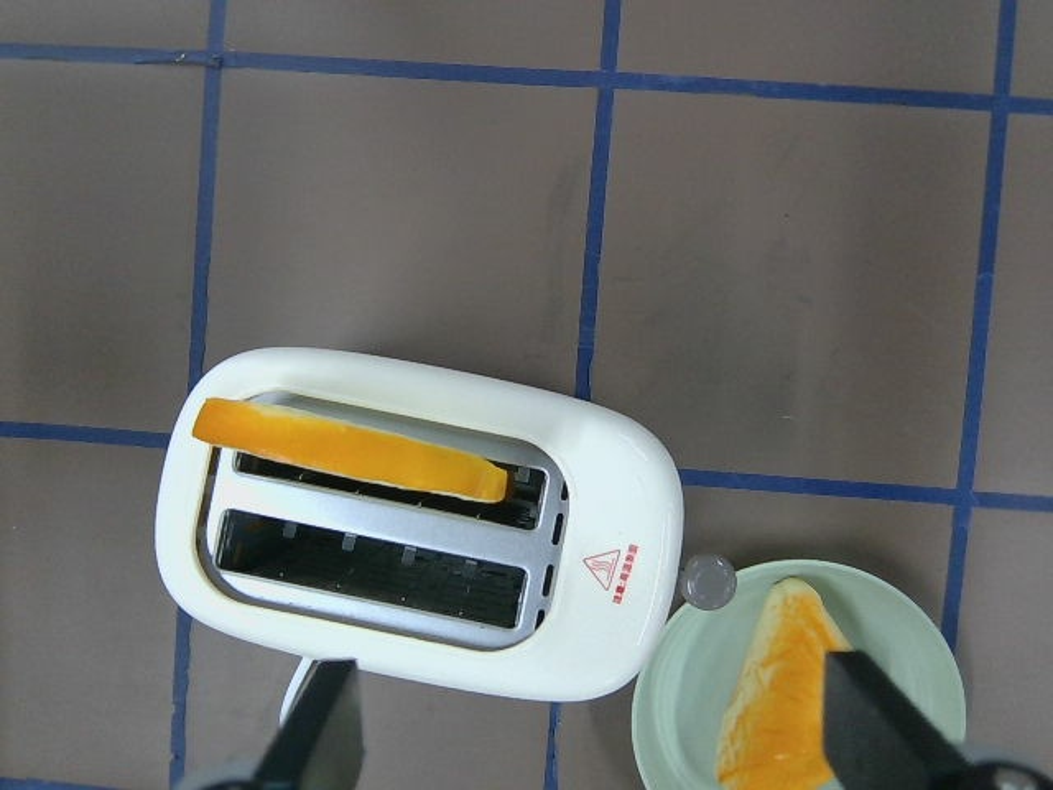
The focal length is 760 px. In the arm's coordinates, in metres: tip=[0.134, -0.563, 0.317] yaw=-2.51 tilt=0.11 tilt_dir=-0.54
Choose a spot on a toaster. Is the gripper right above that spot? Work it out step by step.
Toaster: at (535, 593)
Where the gripper would land: (577, 540)
Gap right in the image ≈ -0.018 m
Gap up in the image ≈ -0.023 m
Image right, in the arm's axes = (cos(yaw), sin(yaw)) = (cos(-2.51), sin(-2.51)) = (-0.807, -0.590)
Image up, in the arm's axes = (-sin(yaw), cos(yaw)) = (0.590, -0.807)
Move = gap right × image right + gap up × image up = -0.018 × (-0.807, -0.590) + (-0.023) × (0.590, -0.807) = (0.001, 0.029) m
New position = tip + move = (0.134, -0.563) + (0.001, 0.029) = (0.135, -0.534) m
Length of the move = √(0.001² + 0.029²) = 0.029 m
Lined up (within 0.02 m)? 0.029 ≥ 0.02, so no
